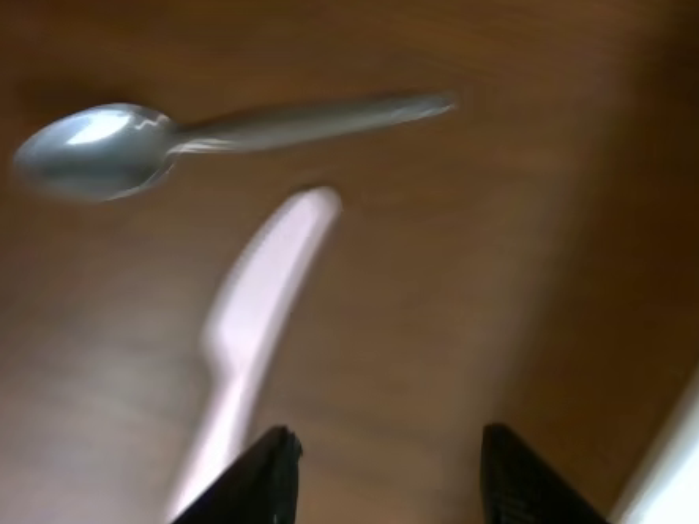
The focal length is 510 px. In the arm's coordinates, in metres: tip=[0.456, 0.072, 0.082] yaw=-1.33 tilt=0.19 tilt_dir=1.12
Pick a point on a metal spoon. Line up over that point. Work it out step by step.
Metal spoon: pixel (104, 150)
Going straight down, the gripper lands at: (428, 282)
Error right in the image ≈ -0.112 m
Error up in the image ≈ 0.043 m
Image right, in the arm's axes = (cos(yaw), sin(yaw)) = (cos(-1.33), sin(-1.33)) = (0.238, -0.971)
Image up, in the arm's axes = (-sin(yaw), cos(yaw)) = (0.971, 0.238)
Move = error right × image right + error up × image up = -0.112 × (0.238, -0.971) + 0.043 × (0.971, 0.238) = (0.015, 0.119) m
Goal = tip + move = (0.456, 0.072) + (0.015, 0.119) = (0.471, 0.191) m
Length of the move = √(0.015² + 0.119²) = 0.120 m
Lined up before the move (within 0.02 m)? 0.120 ≥ 0.02, so no
